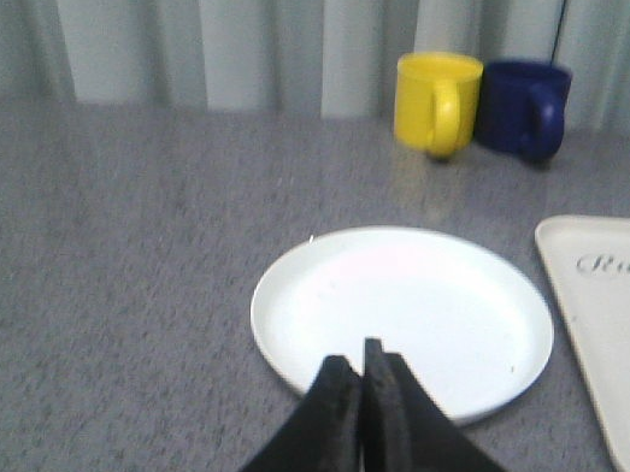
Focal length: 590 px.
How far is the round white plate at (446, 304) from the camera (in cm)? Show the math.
Real size ≈ 18.6 cm
Edges: (256, 290), (551, 347)
Size in pixels = √((551 - 256)² + (347 - 290)²) = 300 px
Distance = focal length × real size / size in pixels = 590 × 18.6 / 300 = 36.6 cm
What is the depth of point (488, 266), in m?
0.419
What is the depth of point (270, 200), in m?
0.522
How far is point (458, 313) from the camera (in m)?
0.397
